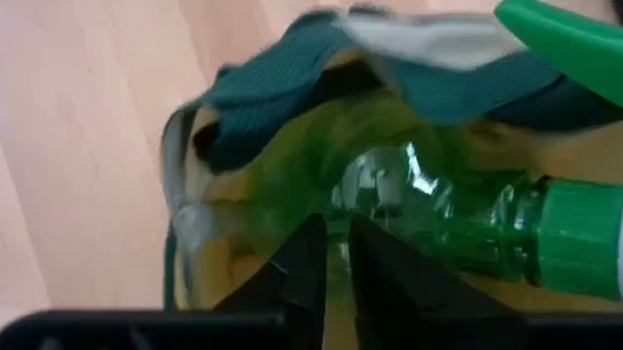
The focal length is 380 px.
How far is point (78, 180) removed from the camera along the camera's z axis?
240 mm

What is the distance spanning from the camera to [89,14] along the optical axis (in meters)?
0.238

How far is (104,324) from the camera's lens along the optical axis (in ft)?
0.112

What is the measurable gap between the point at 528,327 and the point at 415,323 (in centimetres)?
2.7

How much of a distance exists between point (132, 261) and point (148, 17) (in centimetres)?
15.6

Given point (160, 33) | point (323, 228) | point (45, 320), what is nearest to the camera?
point (45, 320)

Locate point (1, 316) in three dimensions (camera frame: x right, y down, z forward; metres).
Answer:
(-0.201, 0.092, 0.243)

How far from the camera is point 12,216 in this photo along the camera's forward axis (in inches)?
9.52

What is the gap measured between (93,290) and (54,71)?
0.143 metres

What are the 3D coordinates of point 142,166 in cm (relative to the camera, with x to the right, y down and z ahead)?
(-10.7, -0.6, 23.9)

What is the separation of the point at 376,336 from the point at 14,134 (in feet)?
0.877

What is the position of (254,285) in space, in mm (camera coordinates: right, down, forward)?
(-10, 19, 66)

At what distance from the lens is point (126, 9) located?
238 millimetres

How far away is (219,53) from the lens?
0.236 m

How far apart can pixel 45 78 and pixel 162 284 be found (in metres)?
0.153

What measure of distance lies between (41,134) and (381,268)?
9.96 inches

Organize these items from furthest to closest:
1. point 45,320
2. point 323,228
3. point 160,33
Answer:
point 160,33
point 323,228
point 45,320

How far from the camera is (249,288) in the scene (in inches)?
2.58

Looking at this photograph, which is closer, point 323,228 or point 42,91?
point 323,228

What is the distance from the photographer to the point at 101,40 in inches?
9.38

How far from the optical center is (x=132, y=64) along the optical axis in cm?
23.8

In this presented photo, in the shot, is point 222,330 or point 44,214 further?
point 44,214

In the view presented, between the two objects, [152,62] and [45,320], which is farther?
[152,62]
